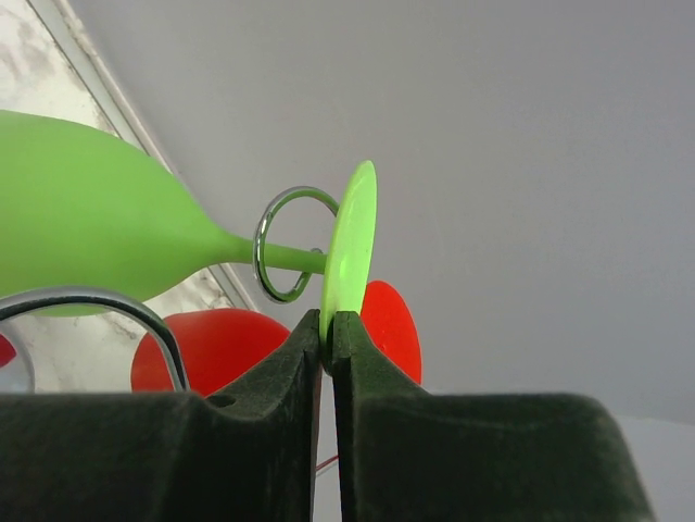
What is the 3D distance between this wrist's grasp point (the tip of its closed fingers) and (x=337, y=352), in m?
0.05

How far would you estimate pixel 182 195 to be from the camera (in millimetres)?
165

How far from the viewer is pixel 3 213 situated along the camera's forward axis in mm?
132

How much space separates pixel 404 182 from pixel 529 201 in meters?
0.12

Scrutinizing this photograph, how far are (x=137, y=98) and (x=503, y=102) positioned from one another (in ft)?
1.22

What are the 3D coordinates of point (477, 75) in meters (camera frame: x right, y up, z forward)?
(0.098, 0.144, 0.328)

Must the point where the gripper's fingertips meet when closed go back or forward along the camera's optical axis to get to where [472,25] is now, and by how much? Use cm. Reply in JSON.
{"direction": "forward", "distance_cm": 15.7}

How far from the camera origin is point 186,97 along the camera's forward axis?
0.43 m

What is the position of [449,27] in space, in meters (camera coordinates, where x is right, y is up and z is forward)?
(0.073, 0.173, 0.313)

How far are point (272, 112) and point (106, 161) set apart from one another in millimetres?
284

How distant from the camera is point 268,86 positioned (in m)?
0.40

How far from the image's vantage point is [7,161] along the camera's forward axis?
13.5 centimetres

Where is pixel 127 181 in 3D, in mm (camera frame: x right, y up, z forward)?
(-79, 29, 151)

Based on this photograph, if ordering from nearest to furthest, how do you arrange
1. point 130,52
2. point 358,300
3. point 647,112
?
point 358,300
point 647,112
point 130,52

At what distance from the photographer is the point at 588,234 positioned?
1.256 feet

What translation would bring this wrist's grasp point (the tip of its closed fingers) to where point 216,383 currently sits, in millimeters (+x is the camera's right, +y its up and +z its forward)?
(-72, -53, 103)

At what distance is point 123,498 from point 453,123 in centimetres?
37.1

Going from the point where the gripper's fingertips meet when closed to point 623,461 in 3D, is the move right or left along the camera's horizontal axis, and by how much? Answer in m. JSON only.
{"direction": "right", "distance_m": 0.027}

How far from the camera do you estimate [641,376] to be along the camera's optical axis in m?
0.47

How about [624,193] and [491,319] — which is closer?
[624,193]

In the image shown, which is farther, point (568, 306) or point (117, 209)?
point (568, 306)

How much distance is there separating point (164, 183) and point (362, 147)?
26.8cm

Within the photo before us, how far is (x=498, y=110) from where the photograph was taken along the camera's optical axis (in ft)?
1.11

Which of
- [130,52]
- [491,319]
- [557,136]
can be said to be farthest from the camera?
[491,319]

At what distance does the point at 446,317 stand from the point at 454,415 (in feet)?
1.65

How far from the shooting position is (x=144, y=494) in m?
0.03

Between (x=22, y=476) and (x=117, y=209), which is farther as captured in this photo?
(x=117, y=209)
